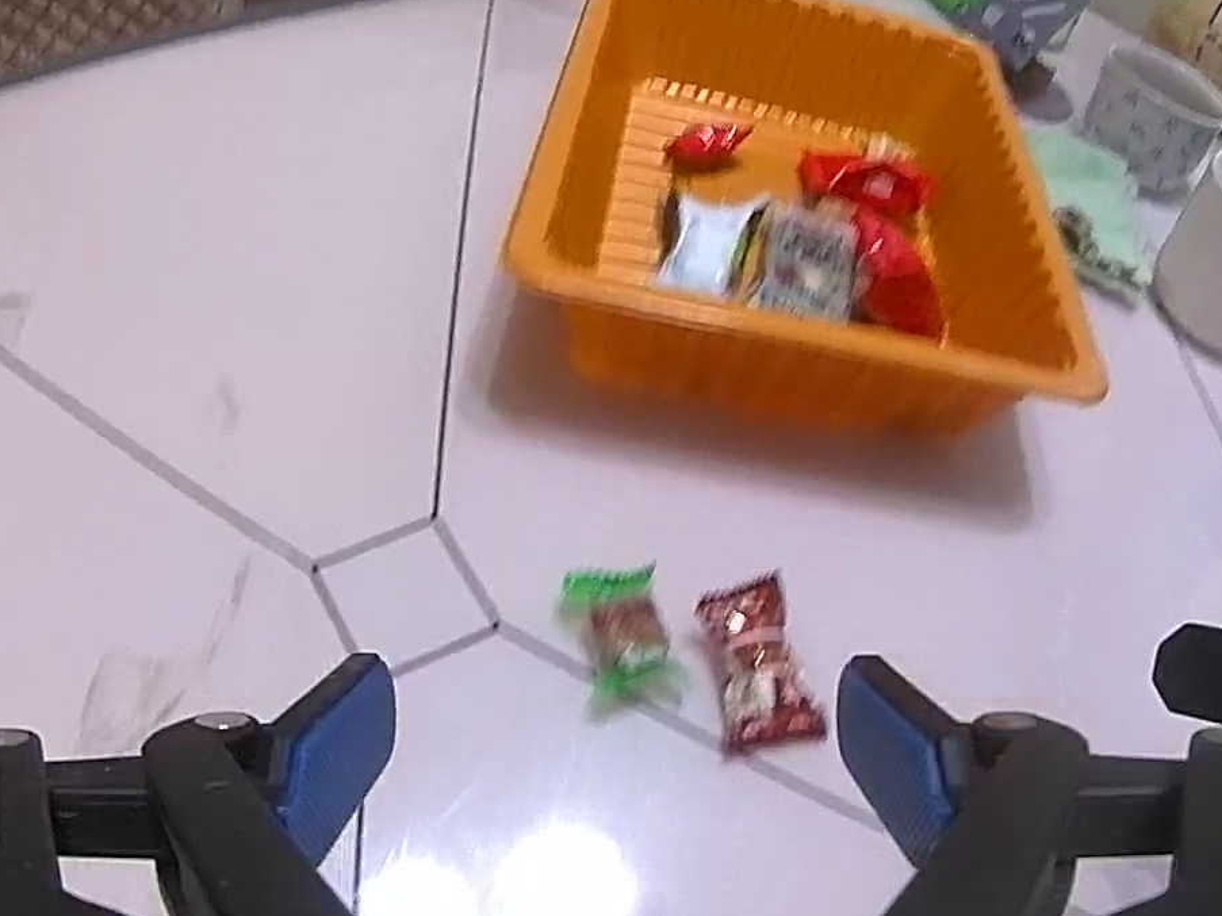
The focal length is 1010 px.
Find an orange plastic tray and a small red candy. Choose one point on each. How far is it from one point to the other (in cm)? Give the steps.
Orange plastic tray: pixel (680, 43), depth ≈ 50.7 cm
Small red candy: pixel (889, 184), depth ≈ 46.1 cm
Difference across the image ≈ 13.0 cm
Depth difference = 50.7 - 46.1 = 4.6 cm
Distance = √(difference across the image² + depth difference²) = √(13.0² + 4.6²) = 13.8 cm
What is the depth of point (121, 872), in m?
0.232
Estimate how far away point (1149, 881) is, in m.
0.282
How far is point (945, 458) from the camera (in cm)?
38.9
